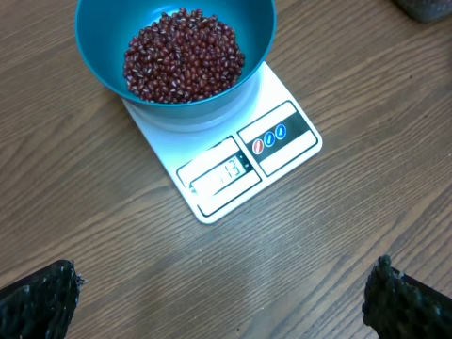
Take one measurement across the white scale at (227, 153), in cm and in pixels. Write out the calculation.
True span ≈ 15.2 cm
Opposite edges: (163, 165), (284, 87)
Span in the image = √((284 − 163)² + (165 − 87)²) = 144 px
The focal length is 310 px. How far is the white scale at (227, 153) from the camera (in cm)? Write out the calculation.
Depth = focal length × true span ÷ span in the image = 310 × 15.2 ÷ 144 = 32.7 cm
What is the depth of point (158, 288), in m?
0.296
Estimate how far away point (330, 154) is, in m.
0.332
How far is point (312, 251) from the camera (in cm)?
30.6
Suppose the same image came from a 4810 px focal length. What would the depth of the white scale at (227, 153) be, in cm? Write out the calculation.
Depth = focal length × true span ÷ span in the image = 4810 × 15.2 ÷ 144 = 507.7 cm
